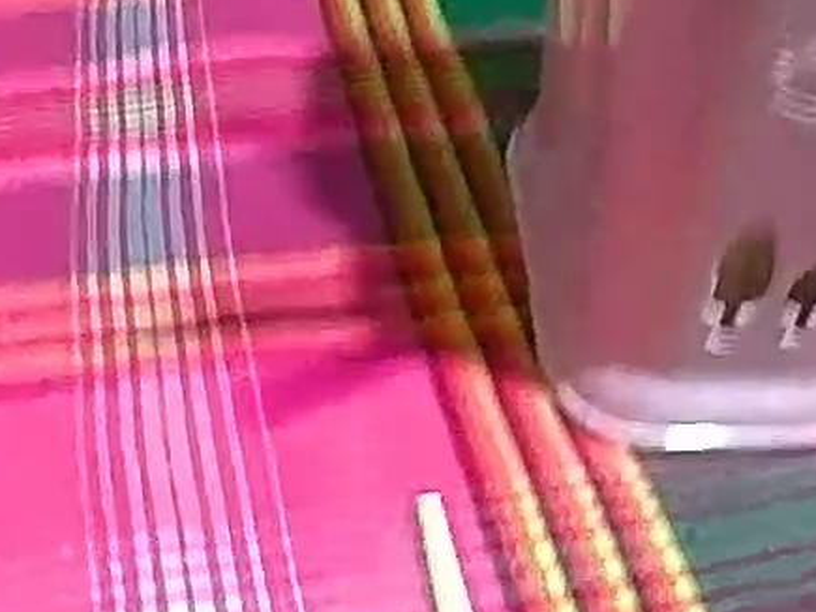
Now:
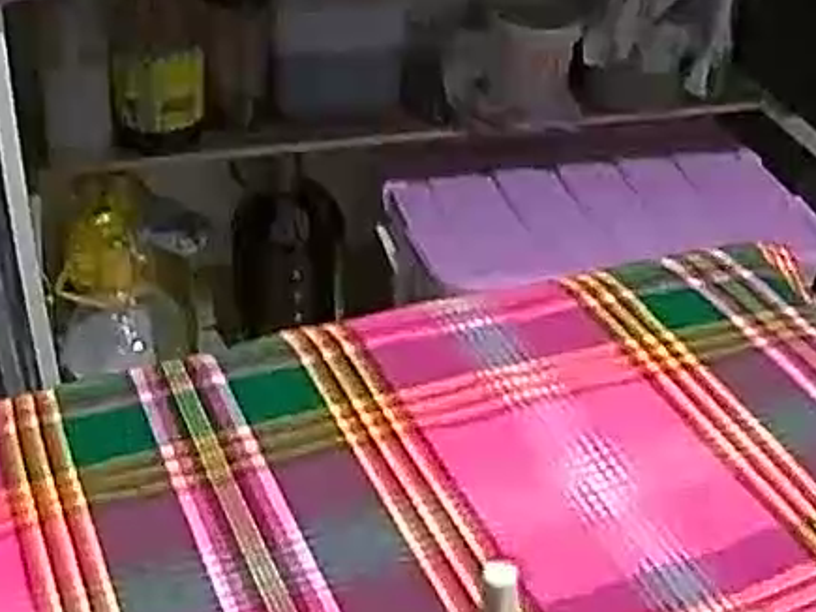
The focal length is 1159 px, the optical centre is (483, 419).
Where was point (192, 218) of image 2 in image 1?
out of view
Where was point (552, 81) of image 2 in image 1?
out of view
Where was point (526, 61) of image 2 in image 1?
out of view
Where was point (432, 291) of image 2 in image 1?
out of view
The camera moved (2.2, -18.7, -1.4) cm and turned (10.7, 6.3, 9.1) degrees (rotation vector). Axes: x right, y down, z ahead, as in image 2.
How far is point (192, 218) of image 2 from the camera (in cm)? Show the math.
In image 1: out of view, so can't triangulate
Estimated depth ≈ 145.8 cm
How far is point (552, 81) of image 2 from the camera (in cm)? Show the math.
In image 1: out of view, so can't triangulate
Estimated depth ≈ 144.3 cm
